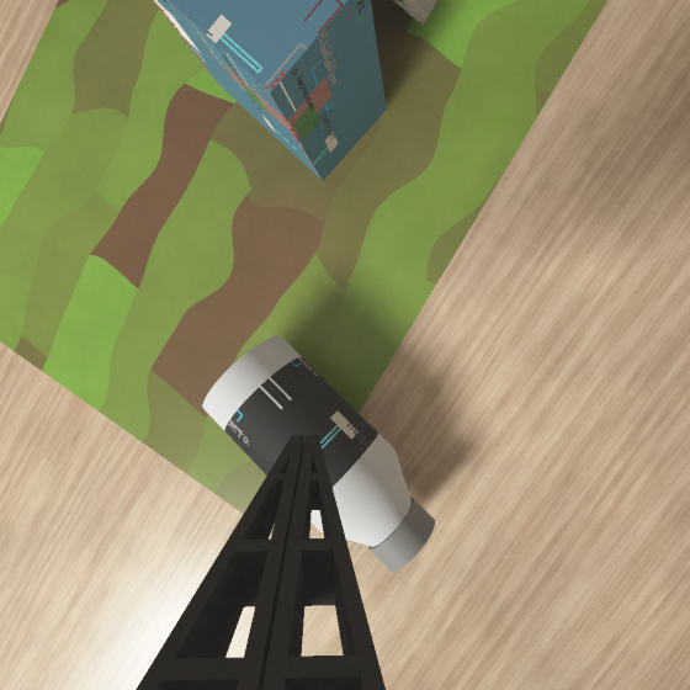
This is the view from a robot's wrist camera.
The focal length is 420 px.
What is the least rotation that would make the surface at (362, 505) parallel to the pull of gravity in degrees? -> 60
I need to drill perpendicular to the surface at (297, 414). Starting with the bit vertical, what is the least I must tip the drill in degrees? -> 28
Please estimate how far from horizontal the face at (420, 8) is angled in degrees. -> 90
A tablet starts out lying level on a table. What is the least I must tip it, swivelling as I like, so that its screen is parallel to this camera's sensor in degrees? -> 10
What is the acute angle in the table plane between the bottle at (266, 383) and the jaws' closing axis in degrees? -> 44
